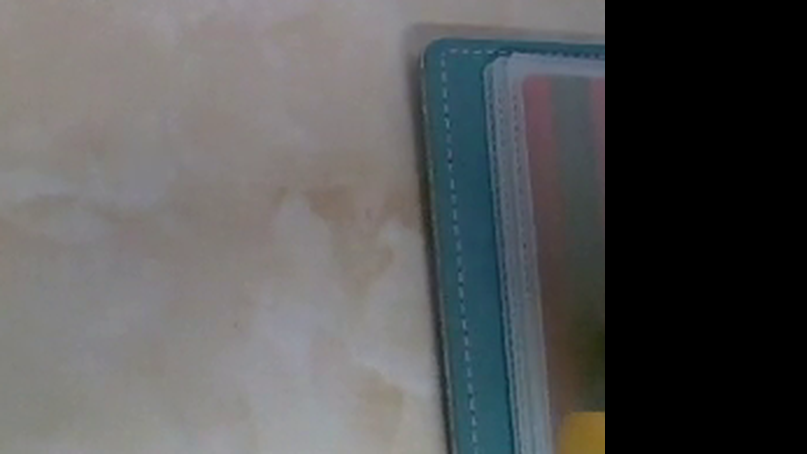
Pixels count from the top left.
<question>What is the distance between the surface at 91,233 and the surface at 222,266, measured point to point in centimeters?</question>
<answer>2.4 centimeters</answer>
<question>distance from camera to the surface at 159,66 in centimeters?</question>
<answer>16.1 centimeters</answer>
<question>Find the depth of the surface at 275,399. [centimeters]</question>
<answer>16.6 centimeters</answer>
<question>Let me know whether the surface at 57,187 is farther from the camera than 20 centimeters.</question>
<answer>no</answer>
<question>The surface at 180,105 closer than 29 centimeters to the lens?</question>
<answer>yes</answer>
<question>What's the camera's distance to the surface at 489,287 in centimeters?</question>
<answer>18.0 centimeters</answer>
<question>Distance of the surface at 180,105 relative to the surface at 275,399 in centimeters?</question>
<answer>5.4 centimeters</answer>
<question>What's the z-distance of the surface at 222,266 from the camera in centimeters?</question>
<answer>16.3 centimeters</answer>
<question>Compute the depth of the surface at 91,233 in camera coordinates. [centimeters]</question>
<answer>15.3 centimeters</answer>
